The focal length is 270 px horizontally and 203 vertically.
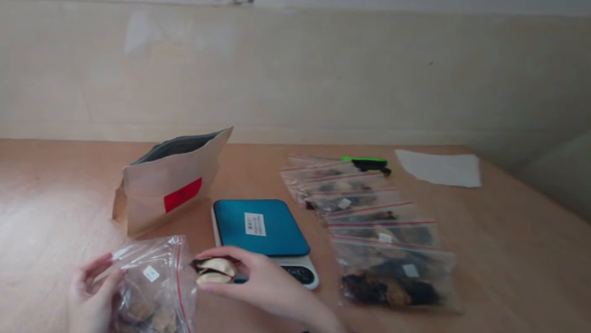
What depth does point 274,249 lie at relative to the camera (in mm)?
425

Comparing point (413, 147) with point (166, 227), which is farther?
point (413, 147)

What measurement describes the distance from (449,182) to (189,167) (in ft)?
2.03

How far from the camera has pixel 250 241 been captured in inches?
16.68

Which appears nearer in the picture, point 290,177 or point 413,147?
point 290,177

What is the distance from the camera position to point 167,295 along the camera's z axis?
12.24 inches

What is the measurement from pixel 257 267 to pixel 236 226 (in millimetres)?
135

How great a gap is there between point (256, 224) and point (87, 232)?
274 mm

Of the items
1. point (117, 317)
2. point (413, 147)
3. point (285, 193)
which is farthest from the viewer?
point (413, 147)

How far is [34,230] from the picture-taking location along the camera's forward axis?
316 mm

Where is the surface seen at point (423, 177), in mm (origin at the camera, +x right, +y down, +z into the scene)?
(251, 28, 761)

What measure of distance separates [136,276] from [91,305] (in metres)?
0.07

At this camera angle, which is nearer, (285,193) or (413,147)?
(285,193)

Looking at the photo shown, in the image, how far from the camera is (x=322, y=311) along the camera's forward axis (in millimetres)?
300

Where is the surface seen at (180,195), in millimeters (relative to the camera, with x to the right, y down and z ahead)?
(-148, 56, 349)

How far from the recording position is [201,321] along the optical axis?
1.119 ft

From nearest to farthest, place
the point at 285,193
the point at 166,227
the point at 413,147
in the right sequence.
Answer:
1. the point at 166,227
2. the point at 285,193
3. the point at 413,147

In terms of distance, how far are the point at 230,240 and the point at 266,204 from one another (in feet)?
0.37

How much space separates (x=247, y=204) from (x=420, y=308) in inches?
10.51

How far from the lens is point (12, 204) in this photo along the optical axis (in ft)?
1.08

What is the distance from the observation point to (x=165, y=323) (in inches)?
11.85

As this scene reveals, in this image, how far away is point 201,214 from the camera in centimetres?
46.4

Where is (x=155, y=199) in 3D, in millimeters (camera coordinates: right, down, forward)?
(-167, 59, 312)
